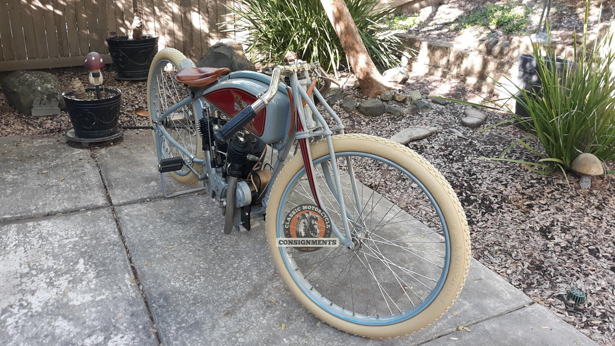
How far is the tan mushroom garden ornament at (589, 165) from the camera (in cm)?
318.8
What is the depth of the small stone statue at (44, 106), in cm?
473.0
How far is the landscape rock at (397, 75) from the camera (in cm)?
553.1
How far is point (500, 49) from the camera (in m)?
5.520
